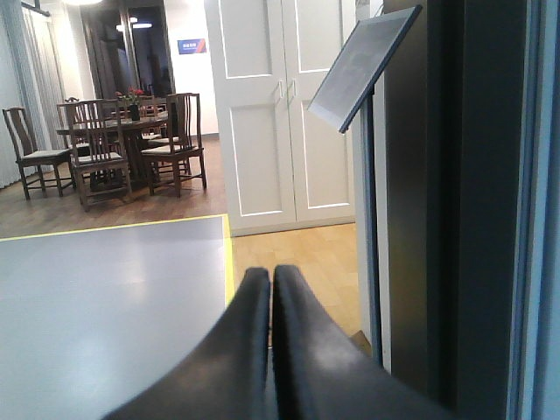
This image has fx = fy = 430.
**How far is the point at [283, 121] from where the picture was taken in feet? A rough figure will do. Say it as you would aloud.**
nine feet

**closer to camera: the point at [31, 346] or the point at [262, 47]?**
the point at [31, 346]

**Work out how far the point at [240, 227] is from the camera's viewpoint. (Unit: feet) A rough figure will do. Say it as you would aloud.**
nine feet

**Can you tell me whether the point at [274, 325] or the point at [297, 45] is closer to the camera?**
the point at [274, 325]

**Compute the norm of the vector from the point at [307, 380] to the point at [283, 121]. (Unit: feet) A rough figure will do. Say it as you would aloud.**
nine feet

